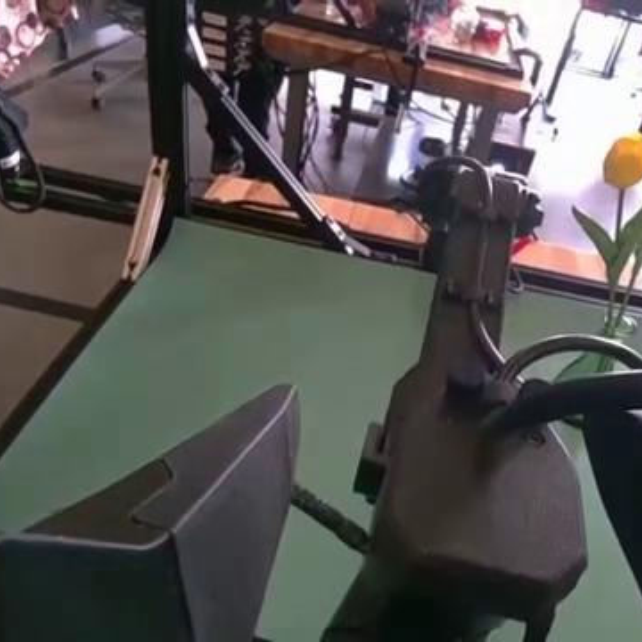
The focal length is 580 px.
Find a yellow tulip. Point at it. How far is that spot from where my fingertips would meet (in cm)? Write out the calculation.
Where the fingertips would meet: pixel (457, 412), depth ≈ 10.9 cm
Yellow tulip: pixel (628, 154), depth ≈ 43.0 cm
Forward = object depth - fingertip depth = 43.0 - 10.9 = 32.1 cm
Right of the fingertips ≈ 15.9 cm
Down from the fingertips ≈ -13.8 cm
Straight-line distance = √(forward² + right² + down²) = √(32.1² + 15.9² + (-13.8)²) = 38.4 cm
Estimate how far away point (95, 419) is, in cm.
52.0
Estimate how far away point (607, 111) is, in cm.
396.2
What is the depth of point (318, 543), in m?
0.471
